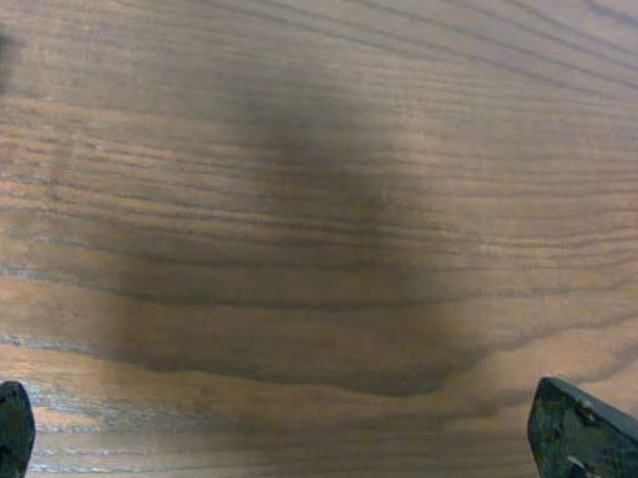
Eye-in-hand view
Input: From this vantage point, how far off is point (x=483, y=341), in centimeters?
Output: 24.1 centimeters
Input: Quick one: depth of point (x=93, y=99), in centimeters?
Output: 20.9 centimeters
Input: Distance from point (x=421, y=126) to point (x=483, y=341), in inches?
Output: 4.4 inches
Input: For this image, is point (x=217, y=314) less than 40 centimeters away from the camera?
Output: Yes
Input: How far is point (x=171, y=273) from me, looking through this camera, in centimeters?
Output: 19.9 centimeters
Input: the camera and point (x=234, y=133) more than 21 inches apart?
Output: No
